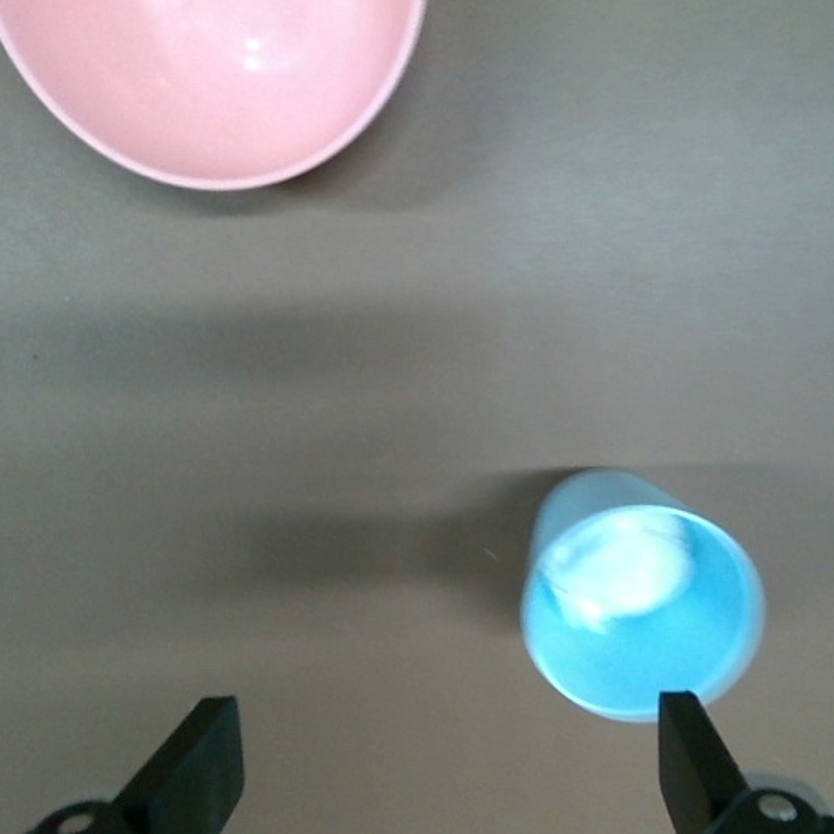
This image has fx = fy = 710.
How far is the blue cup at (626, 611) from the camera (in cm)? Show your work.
Real size ≈ 8.5 cm
Edge pixels: (569, 698), (692, 513)
Size in the image = √((692 − 569)² + (698 − 513)²) = 222 px
Depth = focal length × real size ÷ size in the image = 710 × 8.5 ÷ 222 = 27.2 cm
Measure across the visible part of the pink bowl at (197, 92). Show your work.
Real size ≈ 10.8 cm
Edge pixels: (37, 94), (388, 94)
Size in the image = 388 − 37 = 351 px
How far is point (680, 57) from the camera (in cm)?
26.6
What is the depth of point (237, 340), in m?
0.289
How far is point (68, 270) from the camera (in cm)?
28.2
